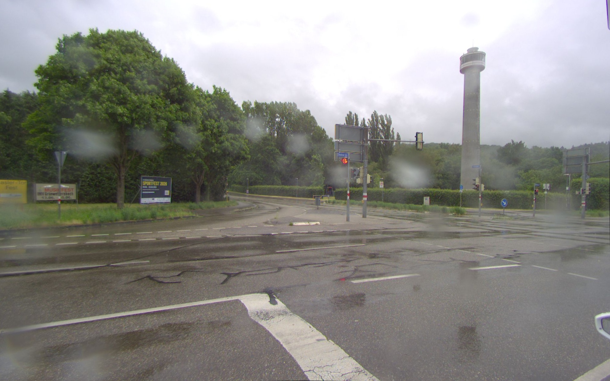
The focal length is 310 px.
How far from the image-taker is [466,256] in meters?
7.56

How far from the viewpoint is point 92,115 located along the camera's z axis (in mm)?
18930

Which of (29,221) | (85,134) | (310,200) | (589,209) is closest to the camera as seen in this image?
(29,221)

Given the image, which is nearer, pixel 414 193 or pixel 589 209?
pixel 589 209

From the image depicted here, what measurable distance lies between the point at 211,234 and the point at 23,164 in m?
35.9

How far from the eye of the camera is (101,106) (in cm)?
1740

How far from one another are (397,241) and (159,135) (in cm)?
1712

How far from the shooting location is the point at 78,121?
55.7 feet

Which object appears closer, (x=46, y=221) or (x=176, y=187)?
(x=46, y=221)

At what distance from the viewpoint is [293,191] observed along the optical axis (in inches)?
3035

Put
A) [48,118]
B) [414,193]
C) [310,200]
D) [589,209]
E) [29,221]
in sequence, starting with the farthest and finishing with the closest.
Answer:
[310,200] > [414,193] > [589,209] > [48,118] > [29,221]

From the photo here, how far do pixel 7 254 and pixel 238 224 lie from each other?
1469 cm

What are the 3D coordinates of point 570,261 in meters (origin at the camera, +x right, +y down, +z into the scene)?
(6.04, 1.52, 7.18)

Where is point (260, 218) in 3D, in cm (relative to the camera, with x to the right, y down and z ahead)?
(-249, 133, 1681)

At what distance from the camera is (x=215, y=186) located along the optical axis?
43.9 metres

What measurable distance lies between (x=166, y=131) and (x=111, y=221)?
8.04 meters

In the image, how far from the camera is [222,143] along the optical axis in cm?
2796

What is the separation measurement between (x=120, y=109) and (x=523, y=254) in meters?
19.5

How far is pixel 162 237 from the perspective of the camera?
10.1 m

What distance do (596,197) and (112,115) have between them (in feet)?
168

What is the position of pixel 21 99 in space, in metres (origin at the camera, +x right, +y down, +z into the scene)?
(-32.65, -10.24, 35.78)

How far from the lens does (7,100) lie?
35.8m

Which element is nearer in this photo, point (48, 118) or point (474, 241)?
point (474, 241)
